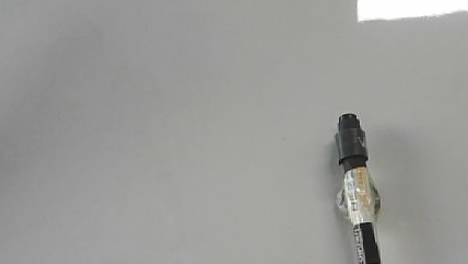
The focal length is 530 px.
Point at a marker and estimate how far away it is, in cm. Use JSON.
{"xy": [359, 197], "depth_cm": 35.1}
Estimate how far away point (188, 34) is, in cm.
41.9
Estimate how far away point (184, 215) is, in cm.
38.0
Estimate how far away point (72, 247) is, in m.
0.378
